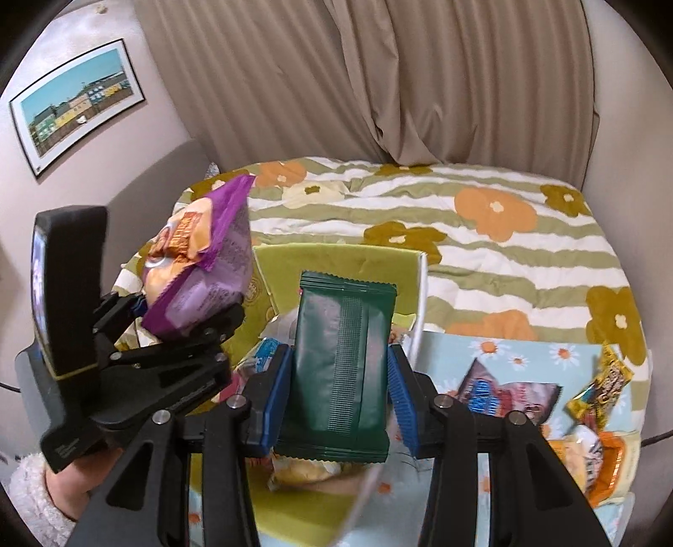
Please tell me the depth of the dark green packet near column 343, row 362 as seen from the camera. Roughly is fine.
Answer:
0.11m.
Which of the pale blue flowered sheet near column 526, row 357 or the curtain near column 379, row 75 is the shorter distance from the camera?
Answer:
The pale blue flowered sheet.
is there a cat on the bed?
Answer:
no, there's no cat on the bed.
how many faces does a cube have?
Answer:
six faces
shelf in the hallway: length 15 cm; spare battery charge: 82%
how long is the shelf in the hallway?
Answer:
15 cm
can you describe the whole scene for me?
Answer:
it looks like a bedroom, with a striped flowery cover on the bed, beige curtains and a framed picture on the wall. in front there's a yellow-green bin of packets on a light blue daisy cloth, with a few more colorful packets lying to the right. one black gripper is at a dark green packet while another device on the left holds a purple and orange one.
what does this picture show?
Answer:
a black gripper with blue pads is around a dark green packet above a yellow-green bin, with a flowered bed and beige curtains behind it.
